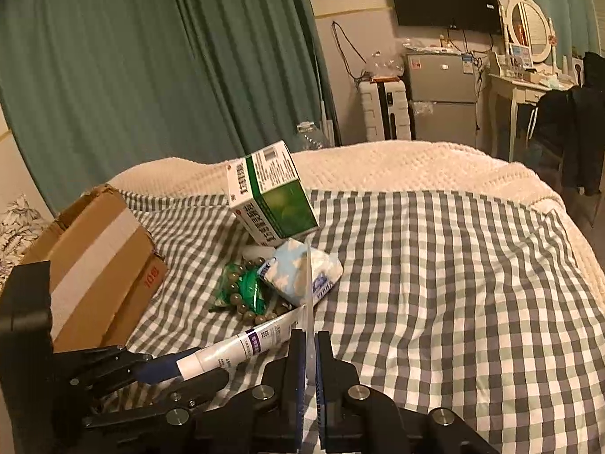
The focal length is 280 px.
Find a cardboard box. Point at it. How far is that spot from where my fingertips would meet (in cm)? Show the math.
Where the fingertips would meet: pixel (311, 341), depth ≈ 12.9 cm
Cardboard box: pixel (265, 192), depth ≈ 26.3 cm
Forward = object depth − fingertip depth = 26.3 − 12.9 = 13.4 cm
Right of the fingertips ≈ -4.4 cm
Down from the fingertips ≈ -10.9 cm
Distance = √(forward² + right² + down²) = √(13.4² + (-4.4)² + (-10.9)²) = 17.8 cm
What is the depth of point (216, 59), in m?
1.608
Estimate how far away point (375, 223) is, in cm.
29.4
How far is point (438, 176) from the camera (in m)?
0.334
